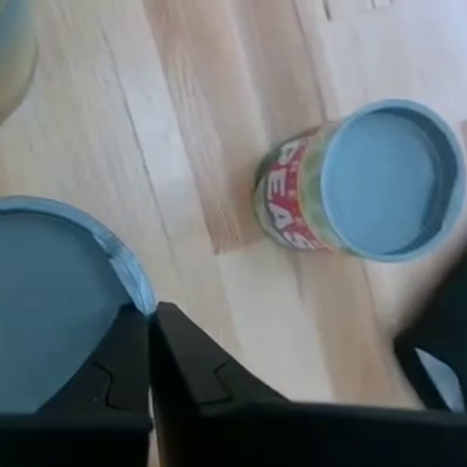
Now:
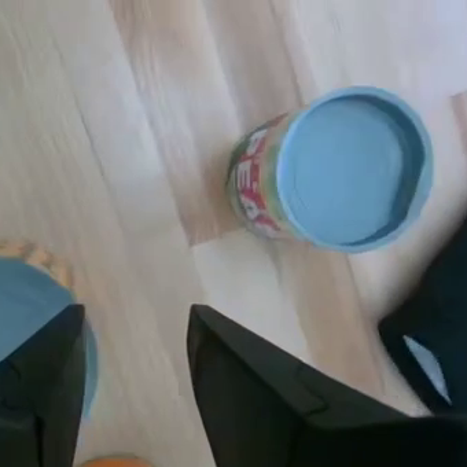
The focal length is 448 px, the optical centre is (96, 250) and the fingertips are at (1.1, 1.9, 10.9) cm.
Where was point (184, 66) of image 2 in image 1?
[215, 75]
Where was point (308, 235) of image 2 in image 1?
[347, 243]
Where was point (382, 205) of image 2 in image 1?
[415, 217]
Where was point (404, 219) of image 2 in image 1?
[439, 230]
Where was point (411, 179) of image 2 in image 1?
[443, 192]
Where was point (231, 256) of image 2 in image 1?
[254, 266]
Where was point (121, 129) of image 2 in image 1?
[152, 133]
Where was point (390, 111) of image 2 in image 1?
[423, 125]
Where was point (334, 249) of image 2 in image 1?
[371, 258]
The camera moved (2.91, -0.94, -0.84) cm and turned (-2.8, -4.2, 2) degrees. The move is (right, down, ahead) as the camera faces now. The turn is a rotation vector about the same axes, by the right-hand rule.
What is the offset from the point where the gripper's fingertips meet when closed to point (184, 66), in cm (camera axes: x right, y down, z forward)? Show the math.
In image 1: (215, 75)
Lens distortion: small
With the camera's turn undone = (215, 75) rotated by (2.8, 4.2, -2) degrees = (247, 40)
Parallax in x = 247 - 184 = 63 px
Pixels from centre = 247 - 96 = 151 px
Depth = (focal length × move right - pixels from centre × move ahead) / parallax = (448 × 2.91 - 151 × (-0.84)) / 63 = (1303.68 - (-126.84)) / 63 = 1430.52 / 63 = 22.7 cm
Right of the camera = (x - centre x) × depth / focal length = (184 - 96) × 22.7 / 448 = 4.5 cm
Down from the camera = (y - centre y) × depth / focal length = (66 - 250) × 22.7 / 448 = -9.3 cm
Offset = (right, down, depth) - fingertips = (4.5, -9.3, 22.7) - (1.1, 1.9, 10.9) = (3.4, -11.2, 11.8) cm
Would closing now pinch that exact spot? no
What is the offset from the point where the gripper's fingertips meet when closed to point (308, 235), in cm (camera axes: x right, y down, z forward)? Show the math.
In image 1: (347, 243)
Lens distortion: small
With the camera's turn undone = (347, 243) rotated by (2.8, 4.2, -2) degrees = (392, 210)
Parallax in x = 392 - 308 = 84 px
Pixels from centre = 392 - 96 = 296 px
Depth = (focal length × move right - pixels from centre × move ahead) / parallax = (448 × 2.91 - 296 × (-0.84)) / 84 = (1303.68 - (-248.64)) / 84 = 1552.32 / 84 = 18.5 cm
Right of the camera = (x - centre x) × depth / focal length = (308 - 96) × 18.5 / 448 = 8.8 cm
Down from the camera = (y - centre y) × depth / focal length = (235 - 250) × 18.5 / 448 = -0.6 cm
Offset = (right, down, depth) - fingertips = (8.8, -0.6, 18.5) - (1.1, 1.9, 10.9) = (7.7, -2.5, 7.6) cm
Would closing now pinch that exact spot? no
